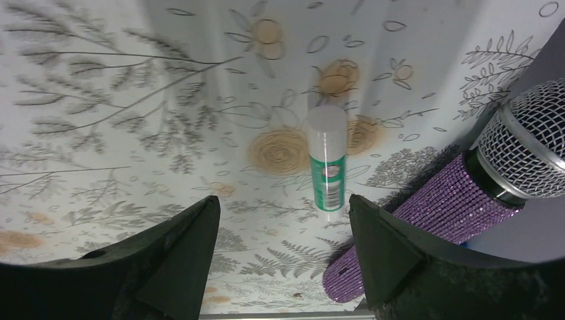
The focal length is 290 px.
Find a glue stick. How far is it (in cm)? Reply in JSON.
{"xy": [326, 118], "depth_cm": 13.9}
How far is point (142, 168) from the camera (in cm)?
17.4
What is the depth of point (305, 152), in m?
0.168
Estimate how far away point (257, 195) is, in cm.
19.9
